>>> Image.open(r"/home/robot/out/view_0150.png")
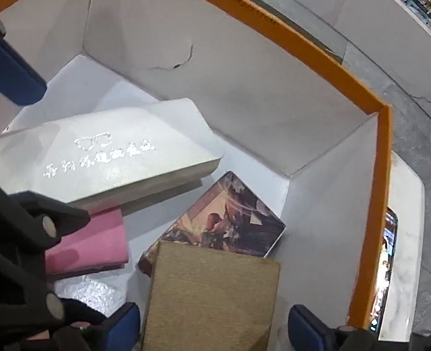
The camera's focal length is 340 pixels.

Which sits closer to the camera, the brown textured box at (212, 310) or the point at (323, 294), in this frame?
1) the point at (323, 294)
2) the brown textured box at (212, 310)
2
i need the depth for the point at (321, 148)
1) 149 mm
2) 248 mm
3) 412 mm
2
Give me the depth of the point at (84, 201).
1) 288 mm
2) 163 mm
2
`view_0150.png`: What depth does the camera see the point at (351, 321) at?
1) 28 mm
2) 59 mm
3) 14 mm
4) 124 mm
4
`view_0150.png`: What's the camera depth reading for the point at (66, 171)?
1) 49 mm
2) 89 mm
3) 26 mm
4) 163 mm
4
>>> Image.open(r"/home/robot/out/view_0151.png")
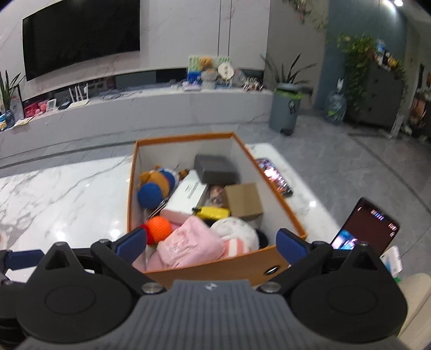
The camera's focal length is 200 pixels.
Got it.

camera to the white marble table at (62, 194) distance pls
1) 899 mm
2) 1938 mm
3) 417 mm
3
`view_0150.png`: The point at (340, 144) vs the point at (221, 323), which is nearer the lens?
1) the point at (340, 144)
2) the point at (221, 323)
2
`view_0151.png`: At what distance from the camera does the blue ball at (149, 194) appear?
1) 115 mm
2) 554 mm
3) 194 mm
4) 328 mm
4
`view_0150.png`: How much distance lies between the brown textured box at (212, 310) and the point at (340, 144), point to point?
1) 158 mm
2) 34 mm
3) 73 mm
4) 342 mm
1
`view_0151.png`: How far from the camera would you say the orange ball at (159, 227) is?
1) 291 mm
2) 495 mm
1
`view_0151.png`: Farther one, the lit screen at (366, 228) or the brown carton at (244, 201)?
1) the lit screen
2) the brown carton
2
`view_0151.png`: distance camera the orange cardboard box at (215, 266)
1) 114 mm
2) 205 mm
2
